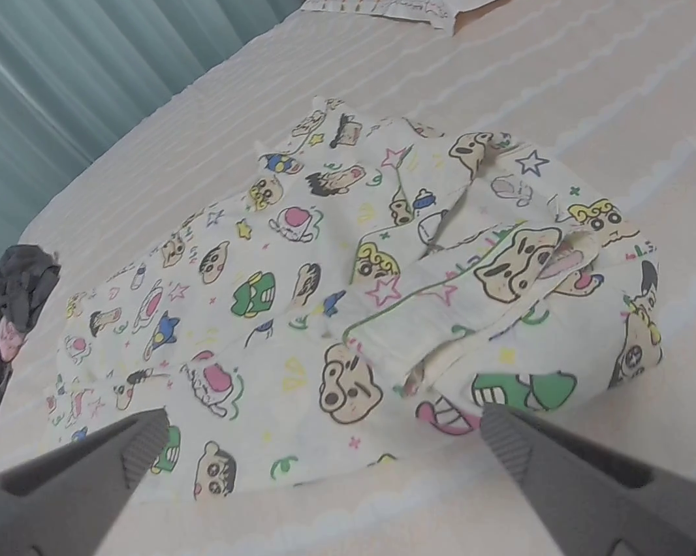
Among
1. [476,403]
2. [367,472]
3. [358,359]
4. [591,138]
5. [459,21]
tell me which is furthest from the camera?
[459,21]

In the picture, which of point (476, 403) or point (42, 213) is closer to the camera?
point (476, 403)

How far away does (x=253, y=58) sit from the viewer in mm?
840

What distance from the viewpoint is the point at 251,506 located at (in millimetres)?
189

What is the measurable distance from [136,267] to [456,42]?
562 millimetres

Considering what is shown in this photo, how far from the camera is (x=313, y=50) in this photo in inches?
25.12

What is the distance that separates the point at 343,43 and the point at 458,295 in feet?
2.05

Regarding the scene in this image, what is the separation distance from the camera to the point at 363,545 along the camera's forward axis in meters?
0.16

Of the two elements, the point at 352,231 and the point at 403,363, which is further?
the point at 352,231

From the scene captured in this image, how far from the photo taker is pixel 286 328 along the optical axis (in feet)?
0.80

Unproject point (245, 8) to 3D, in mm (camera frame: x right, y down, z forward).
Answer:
(-432, -1179, 1166)

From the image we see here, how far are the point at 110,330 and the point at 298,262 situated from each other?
0.888 ft

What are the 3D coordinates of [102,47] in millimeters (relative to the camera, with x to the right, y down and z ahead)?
(-1038, -970, 1010)

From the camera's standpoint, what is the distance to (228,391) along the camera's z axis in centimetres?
23.6

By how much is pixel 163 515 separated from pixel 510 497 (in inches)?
9.21

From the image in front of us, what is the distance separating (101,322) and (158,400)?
202mm

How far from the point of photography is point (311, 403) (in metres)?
0.21

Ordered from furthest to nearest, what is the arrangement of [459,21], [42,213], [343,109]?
[42,213], [459,21], [343,109]

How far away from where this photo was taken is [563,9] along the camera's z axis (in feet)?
1.19

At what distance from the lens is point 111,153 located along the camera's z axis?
3.334 ft

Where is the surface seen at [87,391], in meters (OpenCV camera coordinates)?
(-0.282, 0.133, 0.302)

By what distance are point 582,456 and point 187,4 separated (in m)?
1.70

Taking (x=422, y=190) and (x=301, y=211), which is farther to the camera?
(x=301, y=211)
